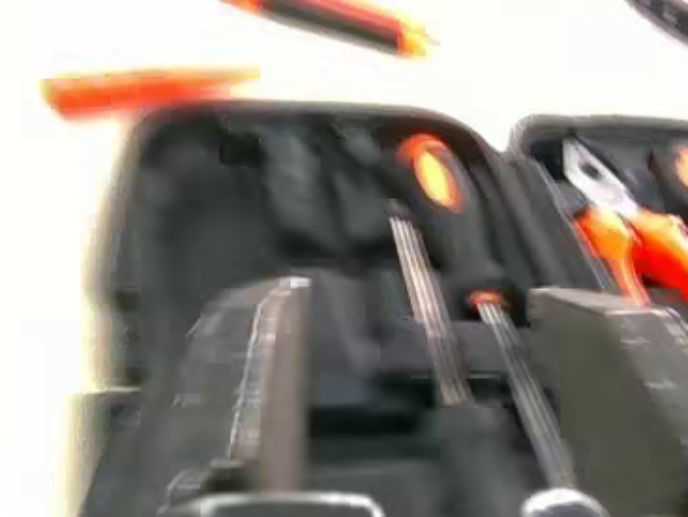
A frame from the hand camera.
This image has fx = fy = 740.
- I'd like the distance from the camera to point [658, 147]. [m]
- 0.301 metres
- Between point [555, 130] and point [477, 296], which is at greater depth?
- Point [555, 130]
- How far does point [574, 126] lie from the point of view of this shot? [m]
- 0.300 metres
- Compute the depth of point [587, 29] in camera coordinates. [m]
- 0.478 metres
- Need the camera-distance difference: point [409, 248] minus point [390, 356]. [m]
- 0.046 metres
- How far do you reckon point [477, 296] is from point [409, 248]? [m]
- 0.029 metres
